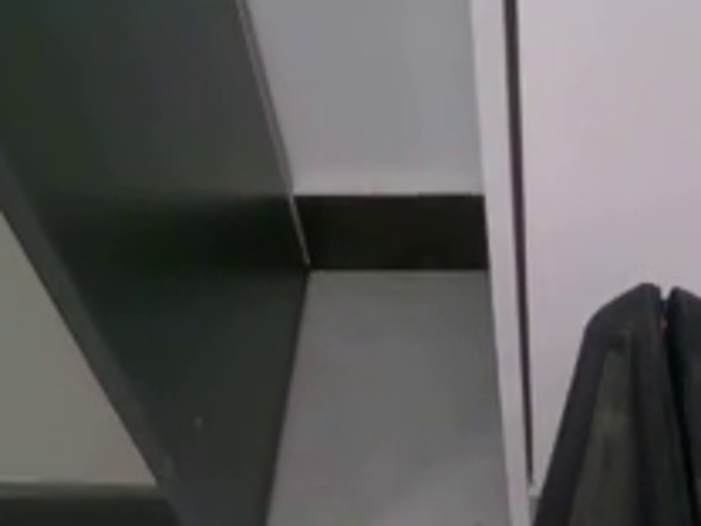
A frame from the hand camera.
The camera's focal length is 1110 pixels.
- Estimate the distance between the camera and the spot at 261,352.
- About 65.7 centimetres.
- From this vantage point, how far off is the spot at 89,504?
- About 60.3 centimetres.
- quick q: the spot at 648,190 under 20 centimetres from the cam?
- No.
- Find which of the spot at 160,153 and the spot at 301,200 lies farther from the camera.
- The spot at 301,200.
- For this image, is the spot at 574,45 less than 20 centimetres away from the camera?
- No.
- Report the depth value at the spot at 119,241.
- About 46.4 centimetres.
